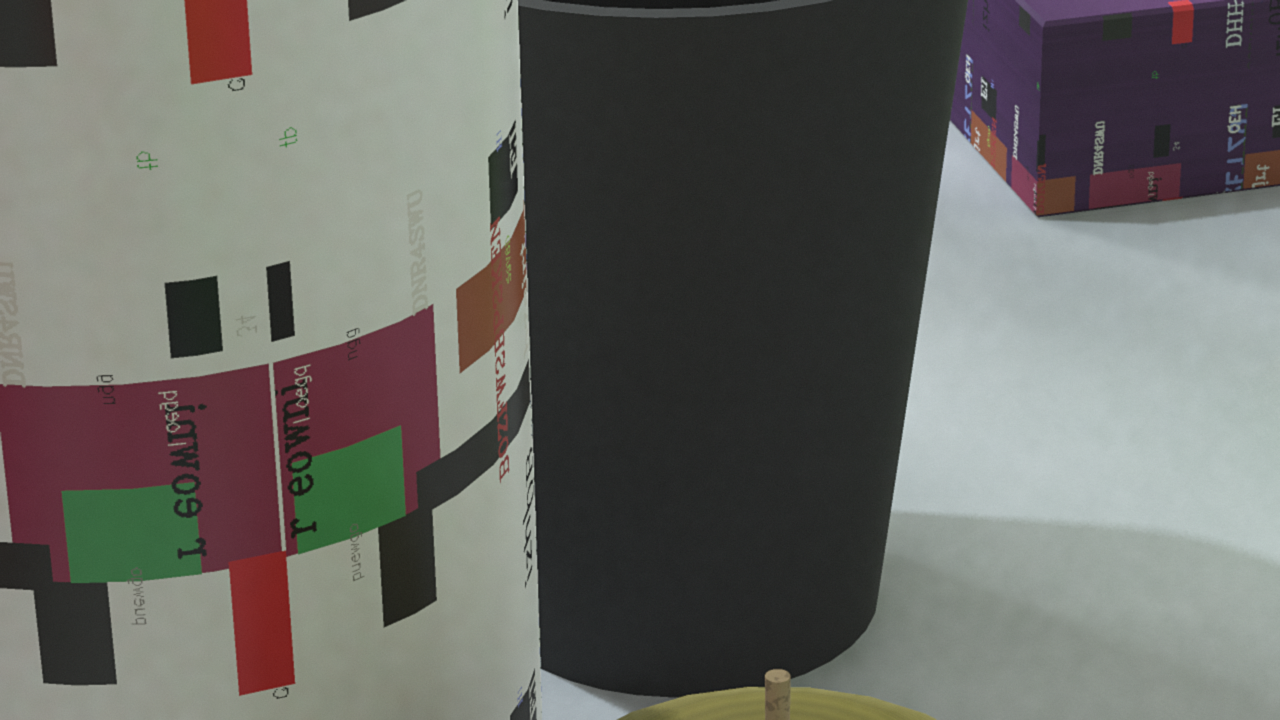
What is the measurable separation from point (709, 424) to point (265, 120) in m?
0.143

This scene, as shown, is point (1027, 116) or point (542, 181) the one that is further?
point (1027, 116)

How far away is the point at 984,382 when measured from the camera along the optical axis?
59.4 centimetres

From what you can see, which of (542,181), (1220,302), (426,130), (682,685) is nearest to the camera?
(426,130)

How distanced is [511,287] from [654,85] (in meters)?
0.071

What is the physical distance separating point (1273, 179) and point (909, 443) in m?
0.123

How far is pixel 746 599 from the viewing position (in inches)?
19.69

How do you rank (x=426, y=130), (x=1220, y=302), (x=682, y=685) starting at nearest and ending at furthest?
(x=426, y=130)
(x=682, y=685)
(x=1220, y=302)

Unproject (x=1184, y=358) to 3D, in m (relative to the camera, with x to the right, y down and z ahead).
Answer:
(0.091, 0.000, 0.601)

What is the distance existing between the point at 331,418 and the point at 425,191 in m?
0.025

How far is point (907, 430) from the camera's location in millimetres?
579

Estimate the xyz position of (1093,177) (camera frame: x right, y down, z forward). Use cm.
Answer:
(8.3, -3.3, 65.1)

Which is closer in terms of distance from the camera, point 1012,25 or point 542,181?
point 542,181

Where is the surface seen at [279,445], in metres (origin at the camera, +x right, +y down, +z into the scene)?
(-0.037, 0.009, 0.366)

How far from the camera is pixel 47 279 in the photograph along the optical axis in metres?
0.353

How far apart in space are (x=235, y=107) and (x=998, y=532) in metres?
0.227

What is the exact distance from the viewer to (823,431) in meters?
0.490

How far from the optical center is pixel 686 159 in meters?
0.460

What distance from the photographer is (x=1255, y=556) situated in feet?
1.775

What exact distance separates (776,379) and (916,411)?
0.353 feet

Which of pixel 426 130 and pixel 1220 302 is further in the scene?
pixel 1220 302

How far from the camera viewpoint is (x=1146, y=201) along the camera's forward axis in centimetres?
65.6

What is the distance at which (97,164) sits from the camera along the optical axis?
1.140 feet
